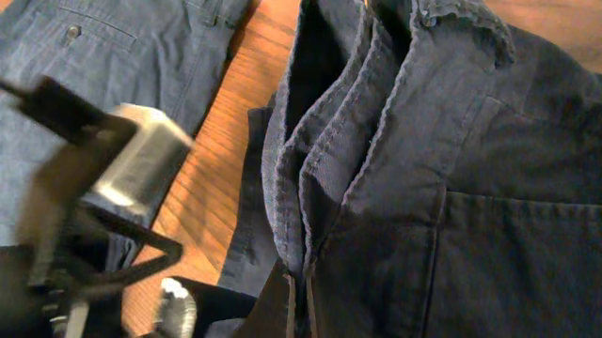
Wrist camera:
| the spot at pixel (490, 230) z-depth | 18.6 centimeters. |
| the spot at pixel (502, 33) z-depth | 17.8 centimeters. |
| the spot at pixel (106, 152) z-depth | 12.2 centimeters. |
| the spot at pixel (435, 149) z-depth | 18.8 centimeters. |
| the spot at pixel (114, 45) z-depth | 26.4 centimeters. |
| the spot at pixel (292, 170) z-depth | 11.1 centimeters. |
